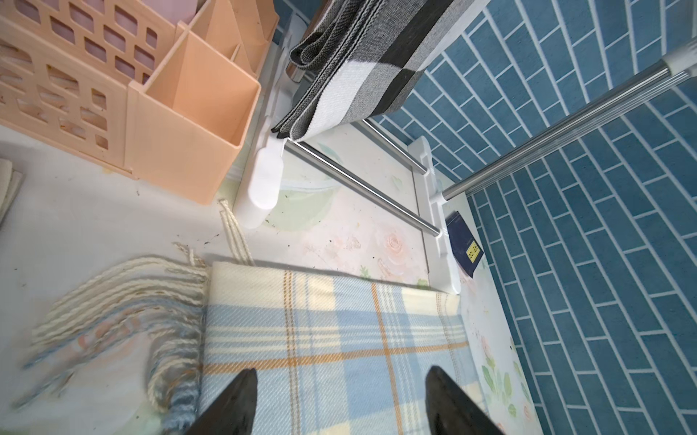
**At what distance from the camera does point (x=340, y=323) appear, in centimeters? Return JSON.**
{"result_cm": 27.6}

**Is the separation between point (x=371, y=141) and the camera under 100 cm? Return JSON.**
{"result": true}

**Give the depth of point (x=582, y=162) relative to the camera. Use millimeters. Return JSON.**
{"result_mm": 630}

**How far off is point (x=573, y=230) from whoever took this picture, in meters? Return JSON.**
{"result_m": 0.616}

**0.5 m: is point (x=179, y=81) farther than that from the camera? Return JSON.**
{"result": false}

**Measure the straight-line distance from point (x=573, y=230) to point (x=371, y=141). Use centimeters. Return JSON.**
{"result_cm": 56.0}

